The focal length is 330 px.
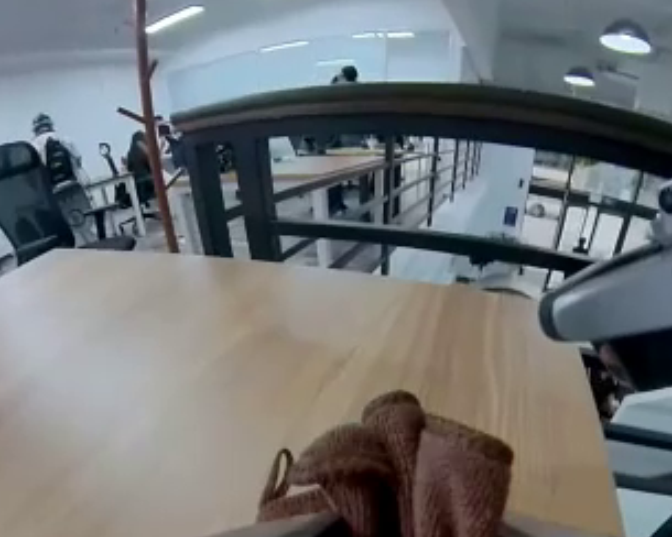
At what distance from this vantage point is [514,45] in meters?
4.074

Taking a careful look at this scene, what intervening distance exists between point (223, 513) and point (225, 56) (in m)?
5.511

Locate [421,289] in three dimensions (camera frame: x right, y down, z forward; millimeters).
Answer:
(115, 26, 440)

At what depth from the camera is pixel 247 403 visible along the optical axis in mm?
266

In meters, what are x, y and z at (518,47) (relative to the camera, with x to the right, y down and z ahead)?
(2.404, -3.302, 4.066)

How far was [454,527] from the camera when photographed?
0.057 metres

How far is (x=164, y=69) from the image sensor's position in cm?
481.7

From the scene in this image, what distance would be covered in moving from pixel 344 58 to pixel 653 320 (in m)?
4.707

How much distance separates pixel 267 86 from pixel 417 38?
1978 mm

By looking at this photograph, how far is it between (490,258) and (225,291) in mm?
425

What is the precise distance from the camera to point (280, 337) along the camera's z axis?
355 mm

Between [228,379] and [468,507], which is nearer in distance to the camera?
[468,507]

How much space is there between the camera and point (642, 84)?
3.421 m

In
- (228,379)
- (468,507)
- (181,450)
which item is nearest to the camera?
(468,507)

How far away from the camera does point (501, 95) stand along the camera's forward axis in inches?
14.53

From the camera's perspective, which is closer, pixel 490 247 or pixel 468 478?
pixel 468 478

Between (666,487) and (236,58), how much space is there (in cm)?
566.3

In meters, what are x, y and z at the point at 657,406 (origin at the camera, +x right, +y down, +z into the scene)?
(1.851, 0.711, 1.264)

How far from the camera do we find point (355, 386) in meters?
0.275

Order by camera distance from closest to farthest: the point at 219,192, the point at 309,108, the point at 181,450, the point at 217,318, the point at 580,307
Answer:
the point at 580,307, the point at 181,450, the point at 217,318, the point at 309,108, the point at 219,192

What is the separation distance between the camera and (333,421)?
23.9 centimetres

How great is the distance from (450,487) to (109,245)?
86.17 inches

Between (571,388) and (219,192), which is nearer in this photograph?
(571,388)
